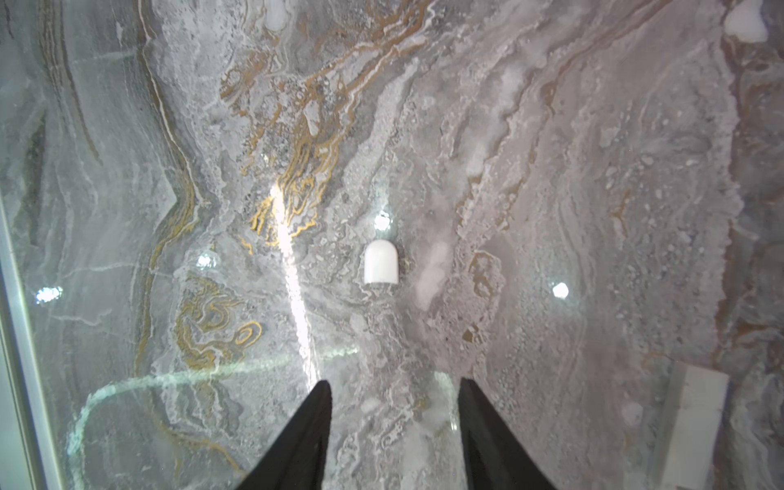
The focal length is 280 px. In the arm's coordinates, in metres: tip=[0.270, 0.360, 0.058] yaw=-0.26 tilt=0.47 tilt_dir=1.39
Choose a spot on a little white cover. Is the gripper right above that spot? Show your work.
Little white cover: at (381, 262)
Where the gripper would land: (396, 349)
Error right in the picture ≈ -0.008 m
Error up in the picture ≈ 0.041 m
Picture right, in the arm's axes = (cos(yaw), sin(yaw)) = (cos(-0.26), sin(-0.26)) = (0.966, -0.257)
Picture up, in the arm's axes = (-sin(yaw), cos(yaw)) = (0.257, 0.966)
Move = error right · picture right + error up · picture up = -0.008 · (0.966, -0.257) + 0.041 · (0.257, 0.966) = (0.003, 0.042) m
Goal = tip + move = (0.270, 0.360) + (0.003, 0.042) = (0.273, 0.402) m
Distance to move = √(0.003² + 0.042²) = 0.042 m
Lined up (within 0.02 m)? 0.042 ≥ 0.02, so no
